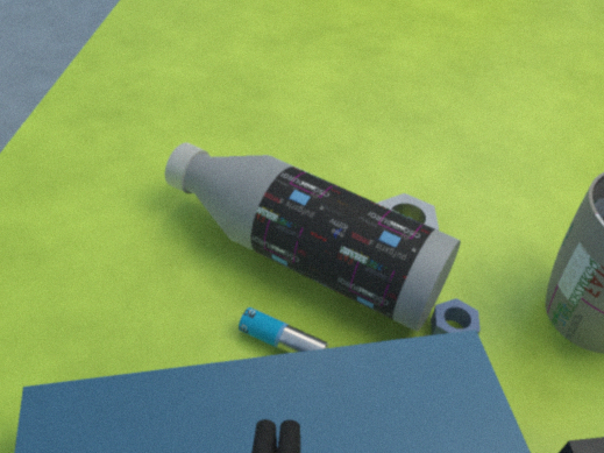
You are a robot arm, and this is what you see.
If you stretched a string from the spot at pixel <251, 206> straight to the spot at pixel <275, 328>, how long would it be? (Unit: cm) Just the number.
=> 7.2
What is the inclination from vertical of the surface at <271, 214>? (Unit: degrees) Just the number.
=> 40
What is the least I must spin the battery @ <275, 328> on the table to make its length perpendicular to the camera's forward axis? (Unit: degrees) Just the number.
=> 27
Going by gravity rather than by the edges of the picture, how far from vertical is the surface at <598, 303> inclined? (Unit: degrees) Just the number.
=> 4
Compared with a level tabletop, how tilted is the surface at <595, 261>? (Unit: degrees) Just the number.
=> 89
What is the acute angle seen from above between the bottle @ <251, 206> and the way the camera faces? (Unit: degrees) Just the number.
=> 63
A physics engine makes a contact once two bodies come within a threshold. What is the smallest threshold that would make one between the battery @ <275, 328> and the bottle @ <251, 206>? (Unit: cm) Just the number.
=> 3.0
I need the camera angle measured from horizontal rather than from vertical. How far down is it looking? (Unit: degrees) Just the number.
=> 45
